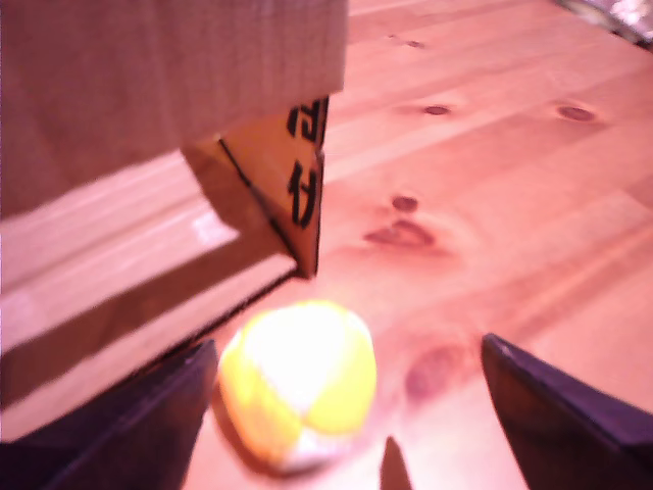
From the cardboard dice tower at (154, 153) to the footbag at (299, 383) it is 0.081 m.
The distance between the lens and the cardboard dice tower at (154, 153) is 0.126 m.
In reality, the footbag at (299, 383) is 0.054 m wide.
